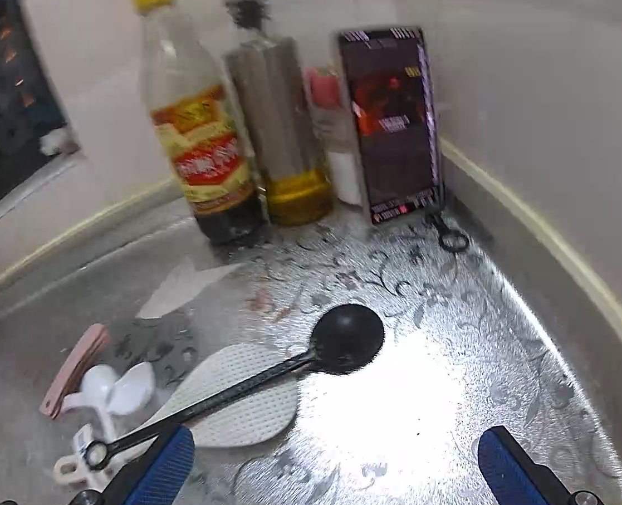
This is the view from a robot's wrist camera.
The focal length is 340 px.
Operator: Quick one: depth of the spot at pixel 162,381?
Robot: ~212 mm.
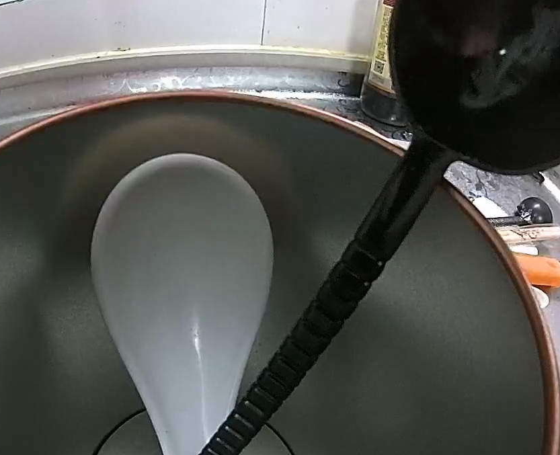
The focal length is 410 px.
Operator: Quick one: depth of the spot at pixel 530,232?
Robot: ~293 mm.
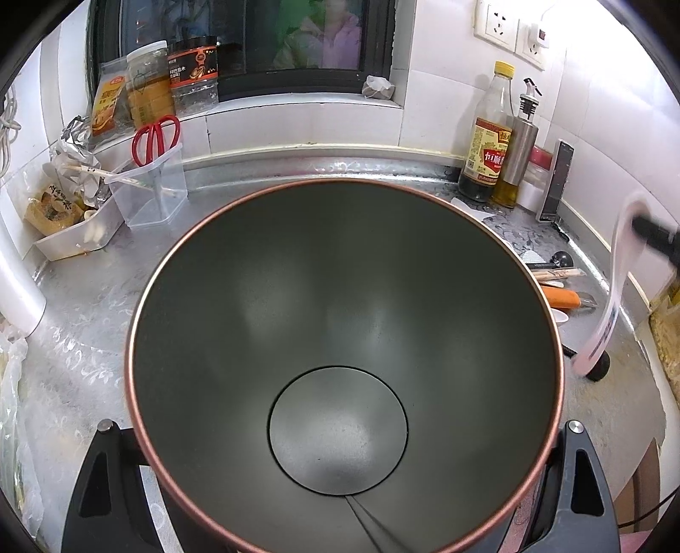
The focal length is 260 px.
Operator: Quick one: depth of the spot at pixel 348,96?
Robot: ~336 mm.
